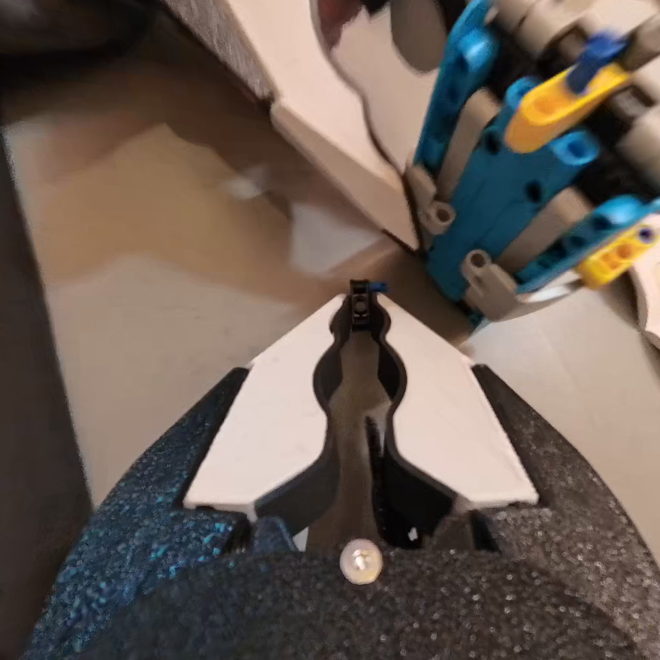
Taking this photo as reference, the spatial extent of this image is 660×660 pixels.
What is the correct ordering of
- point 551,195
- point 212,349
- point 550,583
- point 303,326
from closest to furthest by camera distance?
1. point 550,583
2. point 551,195
3. point 303,326
4. point 212,349

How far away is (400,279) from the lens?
0.573ft

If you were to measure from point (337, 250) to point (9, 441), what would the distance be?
15.3 centimetres

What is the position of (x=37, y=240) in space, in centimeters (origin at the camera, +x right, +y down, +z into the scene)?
(-13.9, -4.3, 18.8)

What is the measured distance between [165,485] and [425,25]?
0.544 ft

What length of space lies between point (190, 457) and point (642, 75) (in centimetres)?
11.5

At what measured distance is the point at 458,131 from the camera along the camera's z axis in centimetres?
9.2

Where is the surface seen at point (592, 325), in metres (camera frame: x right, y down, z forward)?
(0.130, -0.002, 0.164)

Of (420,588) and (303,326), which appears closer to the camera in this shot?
(420,588)

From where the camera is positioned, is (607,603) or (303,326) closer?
(607,603)

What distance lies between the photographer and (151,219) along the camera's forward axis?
18.8 cm

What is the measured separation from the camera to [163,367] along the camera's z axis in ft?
0.559

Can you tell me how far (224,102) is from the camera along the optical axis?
0.203 m

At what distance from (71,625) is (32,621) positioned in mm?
120

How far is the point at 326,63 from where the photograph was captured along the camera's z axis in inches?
4.02

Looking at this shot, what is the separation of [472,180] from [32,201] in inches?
8.28

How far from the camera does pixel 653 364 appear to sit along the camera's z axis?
157 millimetres

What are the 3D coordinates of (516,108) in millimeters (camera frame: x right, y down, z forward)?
(40, -48, 73)

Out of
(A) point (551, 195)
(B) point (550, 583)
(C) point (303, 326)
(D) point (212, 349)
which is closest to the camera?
(B) point (550, 583)

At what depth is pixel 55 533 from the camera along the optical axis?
0.144m

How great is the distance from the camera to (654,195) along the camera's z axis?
0.215ft

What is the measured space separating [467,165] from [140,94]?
0.196m
